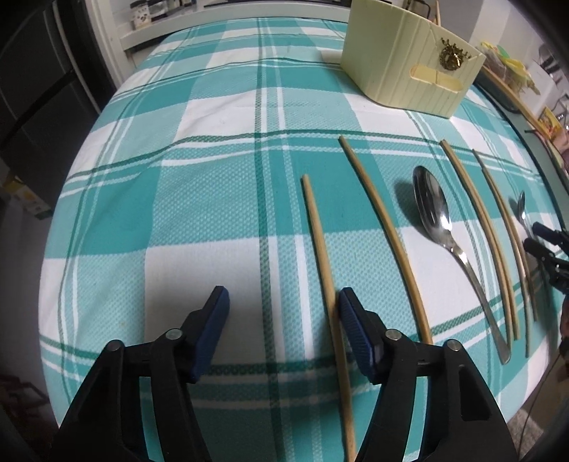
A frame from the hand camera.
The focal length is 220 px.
> Tell me if pixel (x=227, y=372) is farther away than pixel (x=385, y=283). (Y/N)
N
> What is the depth value of pixel (x=223, y=218)?
5.5 in
> Which of pixel (x=381, y=365) or pixel (x=441, y=155) is the shorter distance from the camera?
pixel (x=381, y=365)
> Between pixel (x=423, y=200) and pixel (x=394, y=200), what's closest to the camera?
pixel (x=423, y=200)
> Pixel (x=423, y=200) and pixel (x=394, y=200): distance?
1.0 in
> What's the 3D distance pixel (x=441, y=155) to pixel (x=385, y=283)?
6.5 in
